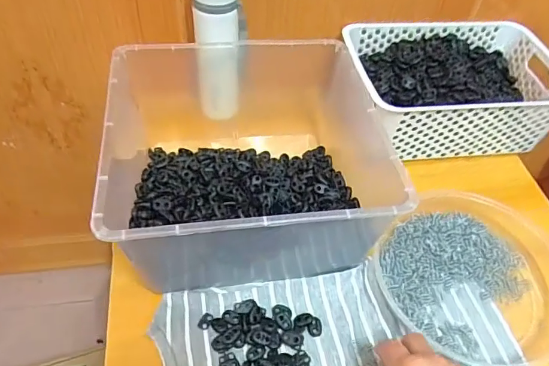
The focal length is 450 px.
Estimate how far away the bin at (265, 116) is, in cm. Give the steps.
Edge pixels: (94, 189), (415, 191)
True size ~ 40.6 cm
Size in the image = sqrt((415 - 94)**2 + (191 - 189)**2) = 321 px
Depth = focal length * true size / size in the image = 450 * 40.6 / 321 = 56.9 cm
